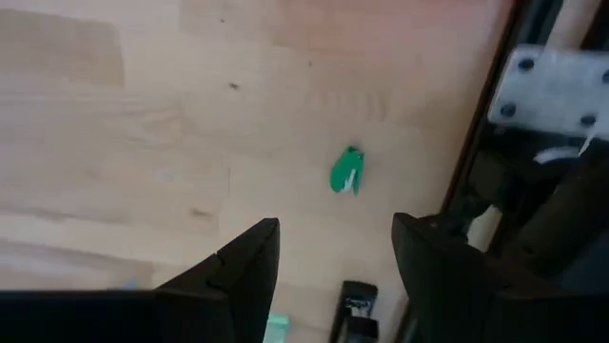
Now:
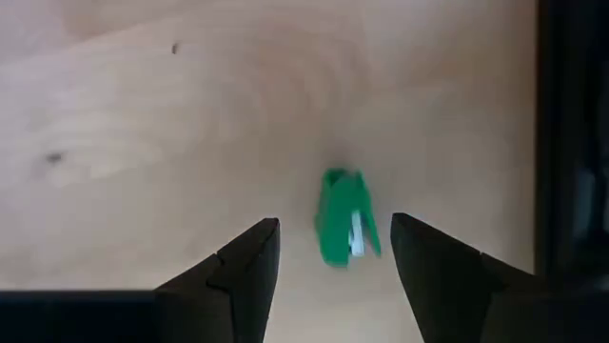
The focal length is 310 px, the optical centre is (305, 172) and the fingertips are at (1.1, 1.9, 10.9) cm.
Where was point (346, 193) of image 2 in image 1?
[353, 159]
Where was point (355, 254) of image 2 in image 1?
[345, 189]
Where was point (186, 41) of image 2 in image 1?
[316, 63]
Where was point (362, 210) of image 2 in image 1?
[357, 169]
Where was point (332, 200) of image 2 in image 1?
[345, 159]
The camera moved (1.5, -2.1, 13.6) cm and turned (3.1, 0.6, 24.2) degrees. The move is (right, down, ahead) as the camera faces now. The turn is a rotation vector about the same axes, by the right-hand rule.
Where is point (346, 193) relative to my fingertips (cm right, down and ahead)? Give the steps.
Match in image 1: (353, 159)
Lens distortion: small
With the camera's turn undone = (353, 159) rotated by (-3.1, -0.6, -24.2) degrees = (344, 158)
Shift in y = 158 − 193 = -35 px
Pixels from centre = 158 − 172 = -14 px
Depth = (focal length × move down − pixels from centre × move ahead) ÷ shift = (310 × (-2.1) − (-14) × 13.6) ÷ (-35) = (-651 − (-190.4)) ÷ (-35) = -460.6 ÷ (-35) = 13.2 cm
Right of the camera = (x − centre x) × depth ÷ focal length = (346 − 305) × 13.2 ÷ 310 = 1.7 cm
Down from the camera = (y − centre y) × depth ÷ focal length = (193 − 172) × 13.2 ÷ 310 = 0.9 cm
From the fingertips = (right, down, depth) − fingertips = (1.7, 0.9, 13.2) − (1.1, 1.9, 10.9) = (0.6, -1.0, 2.3) cm
Would the fingertips close on that exact spot? no
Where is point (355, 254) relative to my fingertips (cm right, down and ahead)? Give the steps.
Match in image 1: (345, 189)
Lens distortion: small
With the camera's turn undone = (345, 189) rotated by (-3.1, -0.6, -24.2) degrees = (349, 188)
Shift in y = 188 − 254 = -66 px
Pixels from centre = 188 − 172 = 16 px
Depth = (focal length × move down − pixels from centre × move ahead) ÷ shift = (310 × (-2.1) − 16 × 13.6) ÷ (-66) = (-651 − 217.6) ÷ (-66) = -868.6 ÷ (-66) = 13.2 cm
Right of the camera = (x − centre x) × depth ÷ focal length = (355 − 305) × 13.2 ÷ 310 = 2.1 cm
Down from the camera = (y − centre y) × depth ÷ focal length = (254 − 172) × 13.2 ÷ 310 = 3.5 cm
From the fingertips = (right, down, depth) − fingertips = (2.1, 3.5, 13.2) − (1.1, 1.9, 10.9) = (1.0, 1.6, 2.3) cm
Would the fingertips close on that exact spot? no
